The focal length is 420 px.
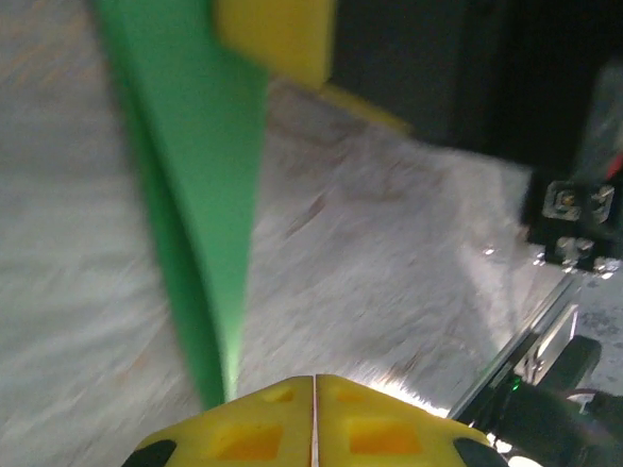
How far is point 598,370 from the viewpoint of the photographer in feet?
2.067

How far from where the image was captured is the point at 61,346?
0.345ft

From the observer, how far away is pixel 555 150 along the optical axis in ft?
0.303

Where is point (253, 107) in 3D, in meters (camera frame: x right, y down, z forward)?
(-0.018, -0.040, 0.133)

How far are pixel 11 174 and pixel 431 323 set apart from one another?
23.4 centimetres

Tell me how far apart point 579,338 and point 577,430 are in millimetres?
303

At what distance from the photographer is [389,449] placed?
7.2 centimetres

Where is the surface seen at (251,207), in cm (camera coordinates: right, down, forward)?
(-2.0, -0.9, 14.1)

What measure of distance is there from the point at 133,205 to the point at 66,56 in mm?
38

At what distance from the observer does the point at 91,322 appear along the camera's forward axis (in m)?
0.110

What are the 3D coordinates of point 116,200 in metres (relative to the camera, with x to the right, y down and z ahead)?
(-0.051, -0.009, 0.109)

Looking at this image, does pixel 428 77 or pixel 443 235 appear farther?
pixel 443 235

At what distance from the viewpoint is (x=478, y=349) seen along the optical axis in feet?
1.116

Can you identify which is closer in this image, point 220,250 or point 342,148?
point 220,250

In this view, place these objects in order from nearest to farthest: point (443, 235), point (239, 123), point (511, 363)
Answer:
1. point (239, 123)
2. point (443, 235)
3. point (511, 363)

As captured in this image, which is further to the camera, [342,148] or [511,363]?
[511,363]

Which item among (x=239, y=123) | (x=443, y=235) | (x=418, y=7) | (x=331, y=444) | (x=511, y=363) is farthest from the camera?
(x=511, y=363)

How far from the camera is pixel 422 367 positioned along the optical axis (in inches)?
10.52

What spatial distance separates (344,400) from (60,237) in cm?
7.8

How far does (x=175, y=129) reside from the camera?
0.116 meters

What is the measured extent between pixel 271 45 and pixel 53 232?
7.0cm

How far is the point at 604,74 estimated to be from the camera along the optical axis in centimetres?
8.3

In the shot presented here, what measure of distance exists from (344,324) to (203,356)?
7.7 cm
